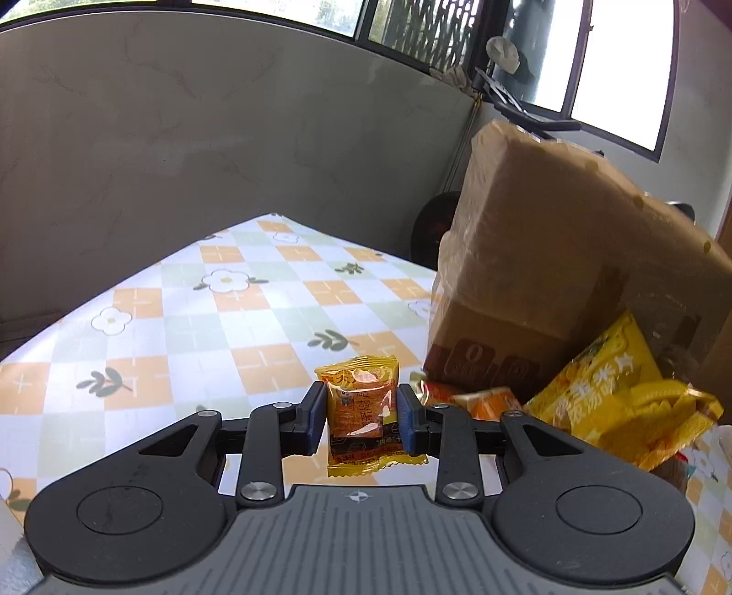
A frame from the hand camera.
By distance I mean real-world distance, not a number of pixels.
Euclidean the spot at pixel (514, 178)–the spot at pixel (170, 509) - 22.5 cm
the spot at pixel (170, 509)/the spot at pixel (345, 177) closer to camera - the spot at pixel (170, 509)
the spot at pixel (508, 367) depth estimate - 25.3 cm
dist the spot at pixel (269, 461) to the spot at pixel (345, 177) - 126.5 cm
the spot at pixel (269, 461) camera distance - 7.0 cm
